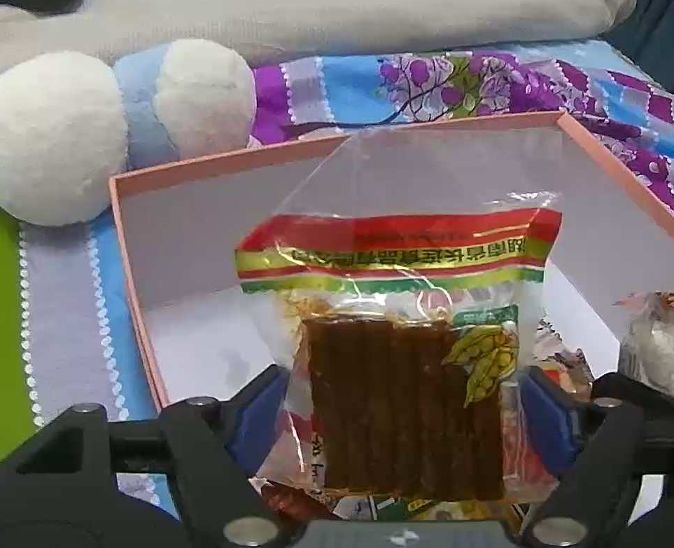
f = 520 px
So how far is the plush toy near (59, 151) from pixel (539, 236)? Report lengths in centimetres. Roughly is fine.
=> about 32 centimetres
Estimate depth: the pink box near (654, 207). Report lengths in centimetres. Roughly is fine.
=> about 32 centimetres
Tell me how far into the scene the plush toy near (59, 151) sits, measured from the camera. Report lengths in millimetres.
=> about 316 millimetres
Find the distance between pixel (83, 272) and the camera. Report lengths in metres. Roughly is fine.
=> about 0.35 metres
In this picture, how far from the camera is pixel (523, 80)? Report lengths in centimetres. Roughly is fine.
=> about 53 centimetres
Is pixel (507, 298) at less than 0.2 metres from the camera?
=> yes
